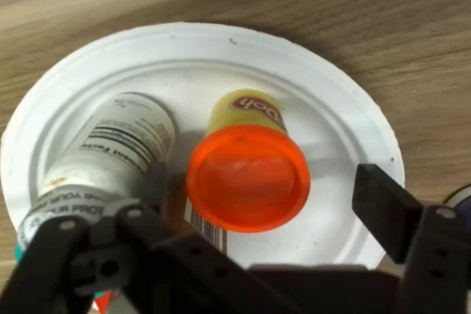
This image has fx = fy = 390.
**Question:** How broad is the orange lid at pixel [247, 178]? (Unit: millimeters) Just the number.
**Answer:** 50

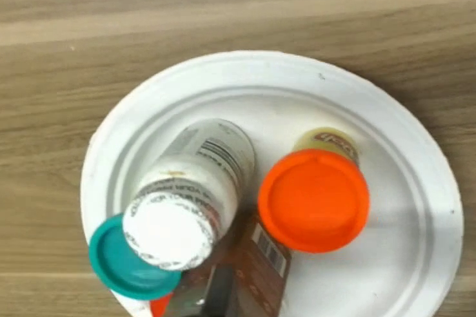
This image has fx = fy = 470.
**Question:** How broad is the white-capped bottle? (Unit: millimeters) Just the number.
**Answer:** 42

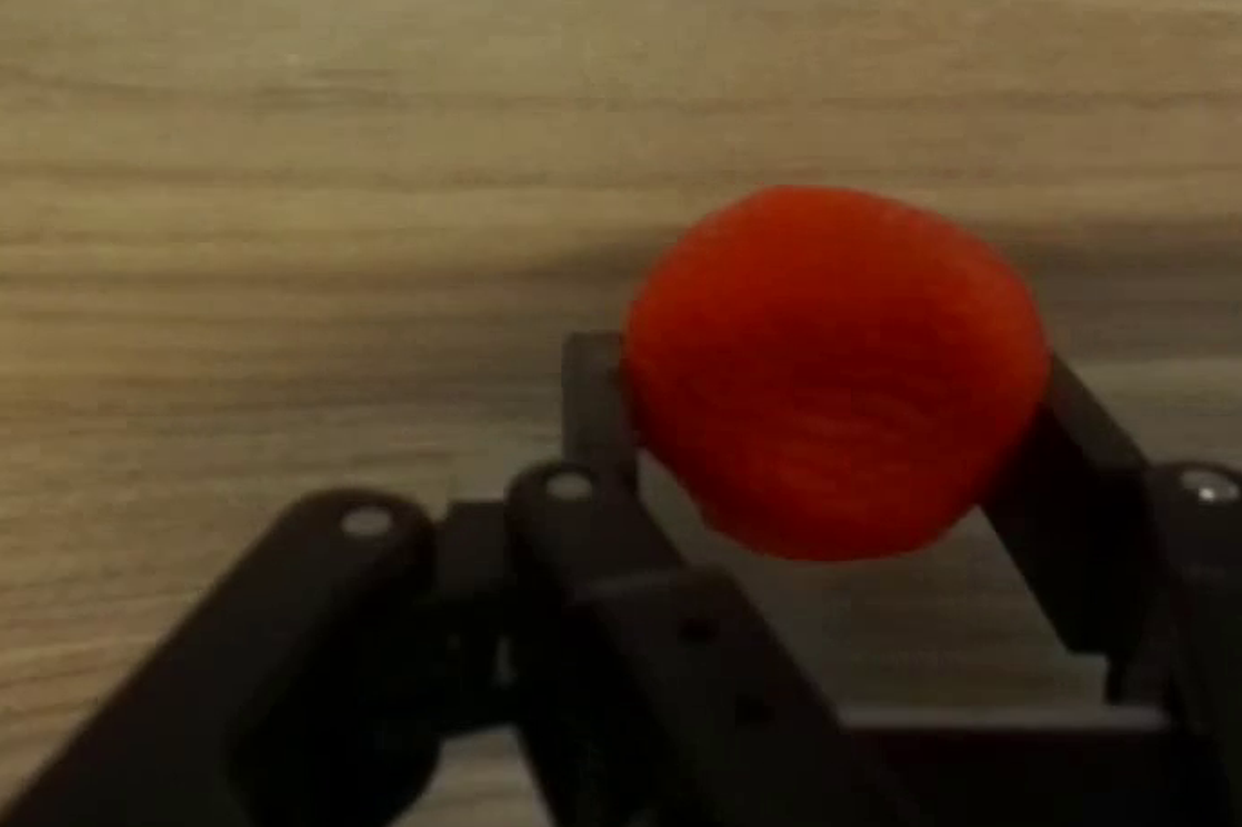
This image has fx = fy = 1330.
**Question:** How broad is the red ball? (Unit: millimeters) Just the number.
**Answer:** 43

